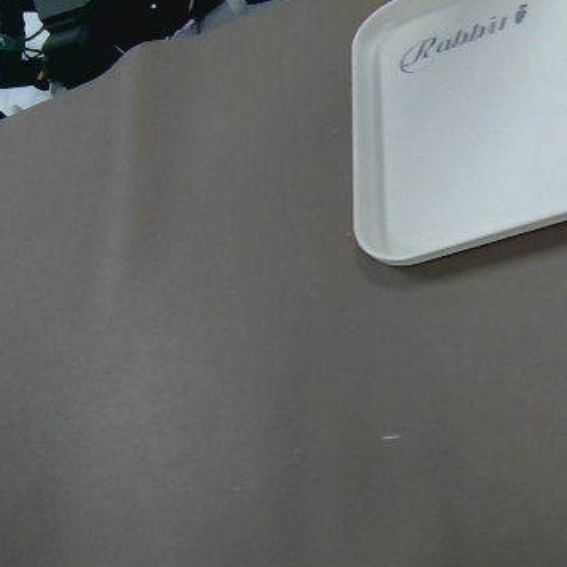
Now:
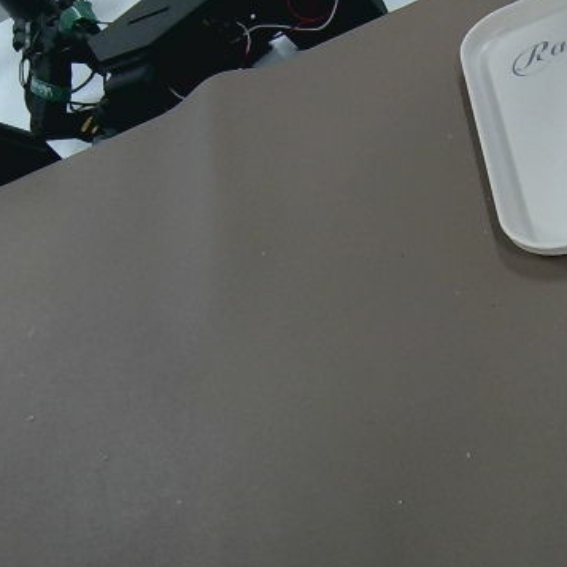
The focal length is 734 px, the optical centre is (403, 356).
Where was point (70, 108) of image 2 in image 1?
[26, 56]
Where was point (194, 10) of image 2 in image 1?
out of view
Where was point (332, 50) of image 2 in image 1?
[249, 25]
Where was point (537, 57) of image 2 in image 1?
[424, 54]
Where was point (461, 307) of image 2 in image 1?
[315, 308]
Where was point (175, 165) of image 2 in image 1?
[97, 137]
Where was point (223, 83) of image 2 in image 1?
[147, 55]
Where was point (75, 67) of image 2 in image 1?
[27, 16]
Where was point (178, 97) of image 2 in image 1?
[119, 57]
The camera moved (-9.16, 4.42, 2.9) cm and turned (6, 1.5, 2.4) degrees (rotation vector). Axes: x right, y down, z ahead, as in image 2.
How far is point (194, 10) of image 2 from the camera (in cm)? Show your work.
In image 1: out of view, so can't triangulate
Estimated depth ≈ 67.9 cm
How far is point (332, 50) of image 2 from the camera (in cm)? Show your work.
In image 1: (249, 25)
Lens distortion: small
Corrected for the turn = (249, 25) rotated by (-6, -1.5, -2.4) degrees = (224, 119)
Disparity in x = 224 - 332 = -108 px
Pixels from centre = 224 - 403 = -179 px
Depth = (focal length * move right - pixels from centre * move ahead) / disparity = (734 * (-9.16) - (-179) * 2.9) / (-108) = (-6723.44 - (-519.1)) / (-108) = -6204.34 / (-108) = 57.4 cm
